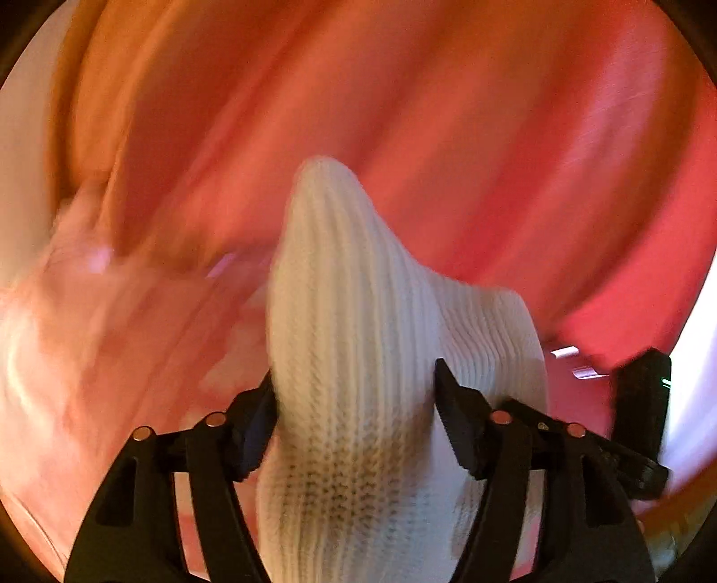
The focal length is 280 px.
Compute the depth of the spot at pixel [567, 256] in camera coordinates.
42.5 cm.
Depth reading at the white ribbed knit sock @ [354, 359]?
9.9 cm.
How far does the spot at pixel [347, 112] lie from the point of view of this shot?
26.5 cm.
From where this photo was taken, how far away is the spot at pixel [577, 356]?
68.0 cm.
Can you tell if the red-orange cloth @ [448, 135] is more than 15 cm away from the camera? Answer yes or no.
Yes.
please estimate depth for the spot at pixel [278, 137]
27.1 cm.
Guess how far the spot at pixel [540, 296] is from the lens.
48.8 cm.
Find the distance between the spot at pixel [373, 506] and the camera.
8.2 cm.
